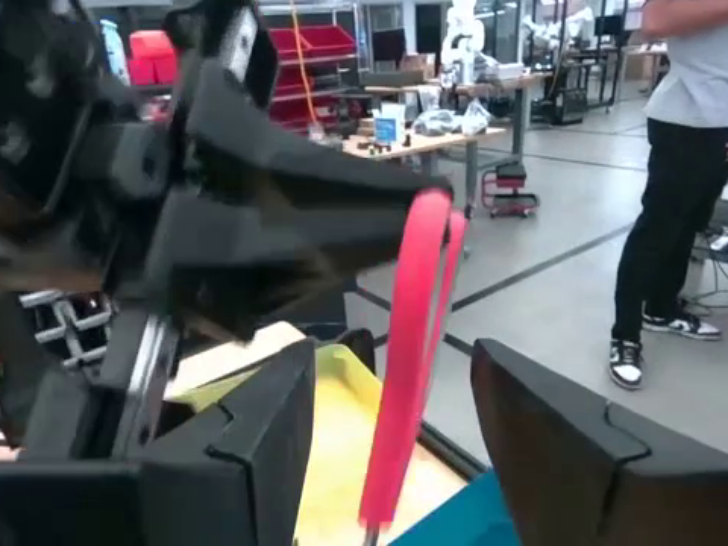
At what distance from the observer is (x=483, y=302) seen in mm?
2639

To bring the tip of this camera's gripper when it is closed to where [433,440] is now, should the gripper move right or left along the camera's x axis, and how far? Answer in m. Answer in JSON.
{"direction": "right", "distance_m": 0.075}

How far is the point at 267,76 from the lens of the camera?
215 millimetres

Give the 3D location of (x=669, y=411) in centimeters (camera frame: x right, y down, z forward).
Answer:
(111.8, 50.9, 182.3)

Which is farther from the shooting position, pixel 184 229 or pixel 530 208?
pixel 530 208

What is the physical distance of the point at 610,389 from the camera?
1.95 m

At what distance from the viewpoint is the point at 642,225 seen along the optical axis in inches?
72.52

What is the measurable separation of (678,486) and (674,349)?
98.64 inches

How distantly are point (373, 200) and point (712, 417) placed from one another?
2.12 m

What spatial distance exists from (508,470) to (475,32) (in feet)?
12.65

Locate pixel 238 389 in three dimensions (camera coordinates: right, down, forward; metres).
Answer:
(-0.020, 0.019, 0.078)

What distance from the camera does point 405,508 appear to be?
1.701 feet

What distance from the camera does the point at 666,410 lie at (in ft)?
6.01

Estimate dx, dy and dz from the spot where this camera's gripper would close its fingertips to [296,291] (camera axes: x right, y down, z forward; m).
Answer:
(-0.029, -0.013, 0.055)

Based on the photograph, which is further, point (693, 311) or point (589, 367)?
point (693, 311)

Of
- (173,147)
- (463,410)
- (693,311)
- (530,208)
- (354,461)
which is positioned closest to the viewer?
(173,147)

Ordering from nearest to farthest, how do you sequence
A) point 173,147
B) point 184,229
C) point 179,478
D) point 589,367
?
point 179,478 < point 184,229 < point 173,147 < point 589,367

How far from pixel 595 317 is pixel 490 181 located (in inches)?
71.42

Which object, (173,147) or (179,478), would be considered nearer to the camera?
(179,478)

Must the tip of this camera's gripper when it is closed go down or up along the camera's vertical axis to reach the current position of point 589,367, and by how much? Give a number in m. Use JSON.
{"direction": "down", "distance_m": 0.378}

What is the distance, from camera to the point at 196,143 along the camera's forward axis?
0.14 meters

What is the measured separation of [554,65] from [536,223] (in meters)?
2.80

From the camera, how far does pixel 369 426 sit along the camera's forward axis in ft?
2.07

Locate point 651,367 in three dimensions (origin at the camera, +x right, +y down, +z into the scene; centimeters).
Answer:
(118.3, 39.2, 205.4)

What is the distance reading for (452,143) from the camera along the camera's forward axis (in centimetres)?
281.2

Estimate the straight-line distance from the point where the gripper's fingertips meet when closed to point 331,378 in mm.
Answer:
614

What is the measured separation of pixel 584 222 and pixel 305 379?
12.586 feet
